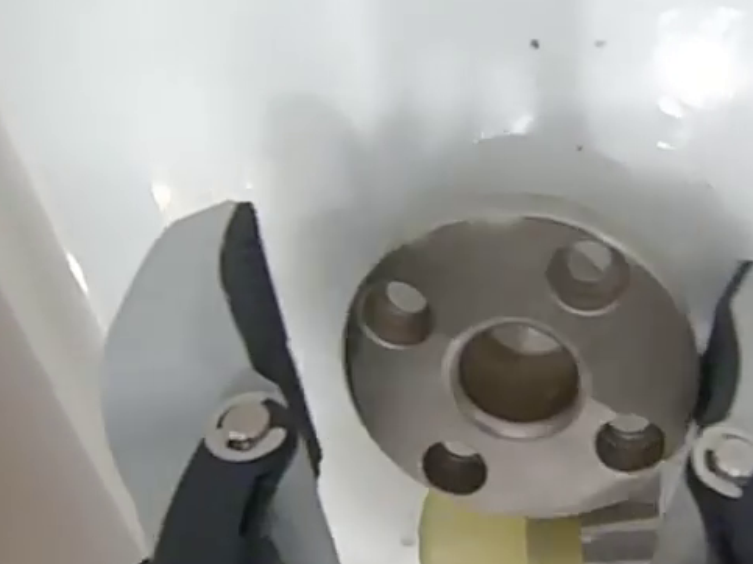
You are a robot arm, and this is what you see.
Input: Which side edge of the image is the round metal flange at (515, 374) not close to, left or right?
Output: Left
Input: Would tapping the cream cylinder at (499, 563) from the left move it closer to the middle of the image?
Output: No
